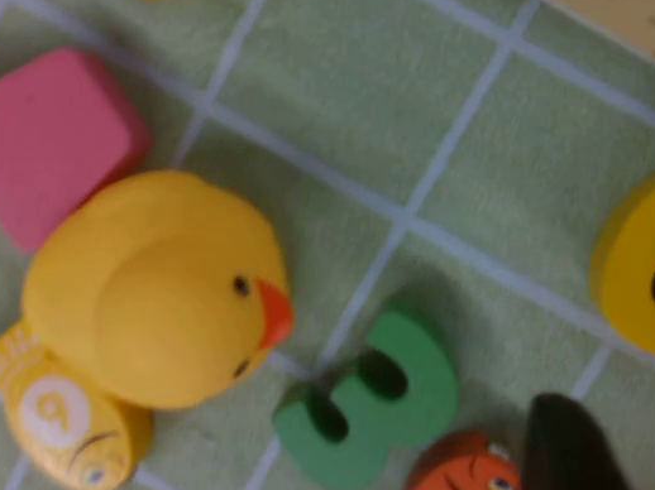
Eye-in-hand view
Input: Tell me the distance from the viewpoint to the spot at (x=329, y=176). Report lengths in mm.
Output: I'd say 190 mm.
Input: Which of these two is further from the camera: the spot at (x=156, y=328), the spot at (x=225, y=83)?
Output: The spot at (x=225, y=83) is more distant.
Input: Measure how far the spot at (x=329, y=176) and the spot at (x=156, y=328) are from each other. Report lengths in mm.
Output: Approximately 59 mm.
